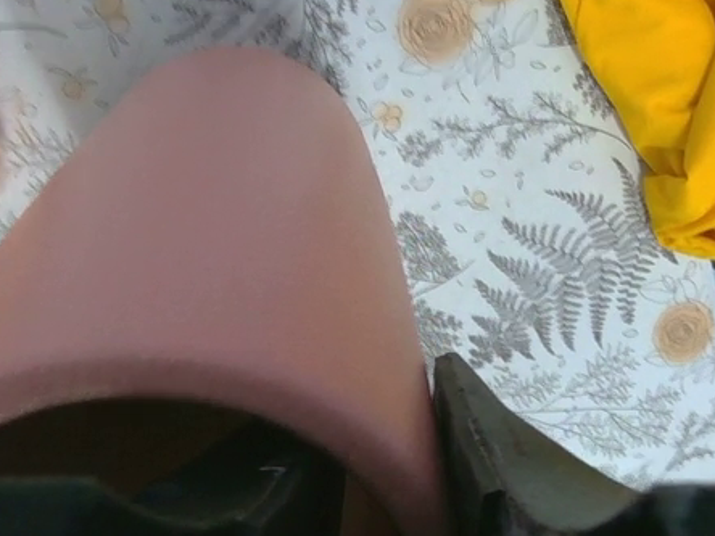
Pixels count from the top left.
The camera depth at the spot at (223, 445) is 4 inches.
In the depth comparison of the spot at (287, 20) and the spot at (195, 364), the closer one is the spot at (195, 364).
Seen from the camera, of the spot at (198, 383) and the spot at (701, 205) the further one is the spot at (701, 205).
From the lens, the spot at (598, 221) is about 15 inches away.
The spot at (649, 256) is at a depth of 16 inches.
